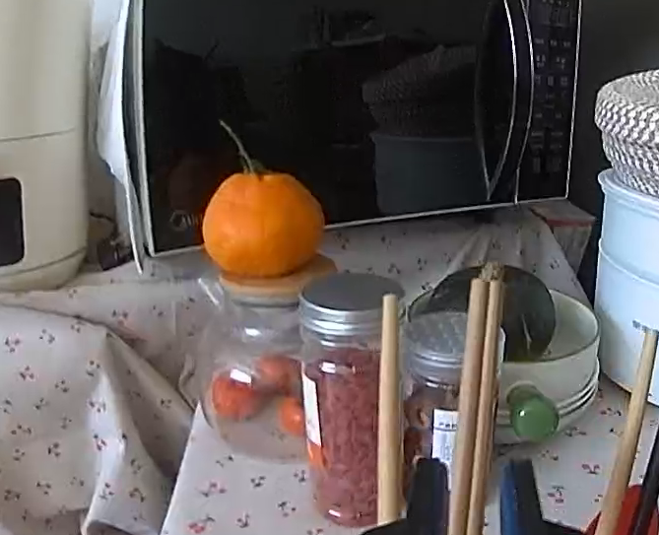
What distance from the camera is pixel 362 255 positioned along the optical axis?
599mm

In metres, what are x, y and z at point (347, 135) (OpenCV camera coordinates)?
(0.013, -0.117, 0.531)

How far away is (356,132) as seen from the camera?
535mm

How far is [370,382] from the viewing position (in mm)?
322

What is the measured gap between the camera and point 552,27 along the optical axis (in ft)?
1.847

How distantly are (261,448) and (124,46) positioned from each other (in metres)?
0.328

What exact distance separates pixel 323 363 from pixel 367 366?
0.078ft

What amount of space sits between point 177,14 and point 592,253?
0.607m

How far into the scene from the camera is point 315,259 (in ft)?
1.433

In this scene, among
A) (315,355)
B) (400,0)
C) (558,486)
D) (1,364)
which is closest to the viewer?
(315,355)

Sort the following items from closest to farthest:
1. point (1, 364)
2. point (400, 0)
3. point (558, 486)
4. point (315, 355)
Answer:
point (315, 355) < point (558, 486) < point (1, 364) < point (400, 0)

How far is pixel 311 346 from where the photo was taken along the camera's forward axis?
323mm

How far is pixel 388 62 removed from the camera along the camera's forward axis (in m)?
0.523

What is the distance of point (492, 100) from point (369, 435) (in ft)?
1.269

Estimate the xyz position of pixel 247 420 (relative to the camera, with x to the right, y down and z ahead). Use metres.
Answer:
(-0.063, 0.110, 0.436)

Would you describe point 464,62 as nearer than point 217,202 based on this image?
No

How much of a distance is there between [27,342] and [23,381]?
3.3cm

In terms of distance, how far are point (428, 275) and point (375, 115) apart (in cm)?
19.1

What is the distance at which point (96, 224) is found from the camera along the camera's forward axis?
631mm

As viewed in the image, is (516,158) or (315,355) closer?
(315,355)

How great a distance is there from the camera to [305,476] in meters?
0.400

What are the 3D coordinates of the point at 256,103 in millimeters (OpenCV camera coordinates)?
(-63, -133, 485)

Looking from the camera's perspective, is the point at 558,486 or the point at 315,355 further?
the point at 558,486
